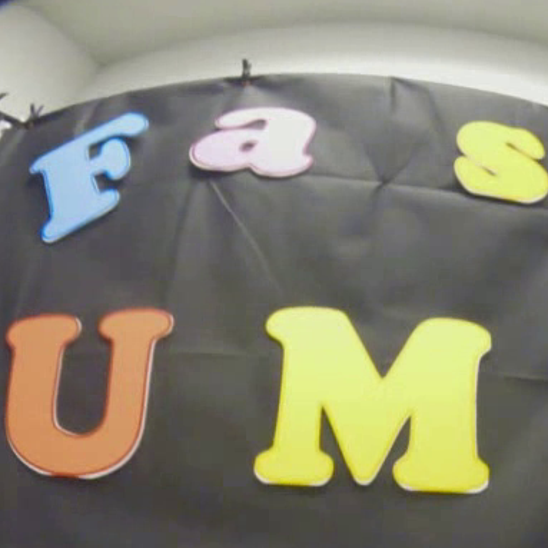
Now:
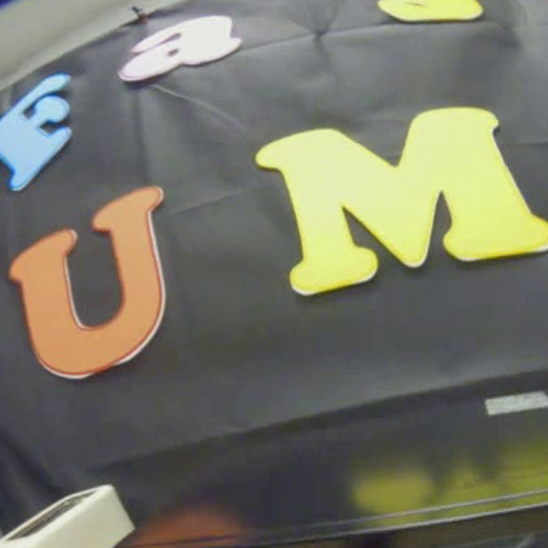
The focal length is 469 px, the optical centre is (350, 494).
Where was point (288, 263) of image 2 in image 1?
[257, 446]
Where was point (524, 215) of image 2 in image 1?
[470, 455]
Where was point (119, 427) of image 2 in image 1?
[66, 532]
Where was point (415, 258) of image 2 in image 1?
[365, 476]
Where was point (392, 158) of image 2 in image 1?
[382, 366]
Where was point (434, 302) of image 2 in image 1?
[368, 516]
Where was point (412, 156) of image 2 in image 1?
[400, 370]
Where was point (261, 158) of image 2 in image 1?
[271, 323]
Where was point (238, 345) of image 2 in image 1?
[191, 502]
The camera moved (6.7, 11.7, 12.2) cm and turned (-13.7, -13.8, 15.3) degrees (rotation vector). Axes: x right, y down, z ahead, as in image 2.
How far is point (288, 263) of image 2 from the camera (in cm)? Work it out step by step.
Same point in image 1: (257, 446)
Lens distortion: too large to triangulate
Depth by eye ≈ 53.6 cm
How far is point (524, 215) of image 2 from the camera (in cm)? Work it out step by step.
Same point in image 1: (470, 455)
Lens distortion: too large to triangulate
Depth by eye ≈ 46.4 cm
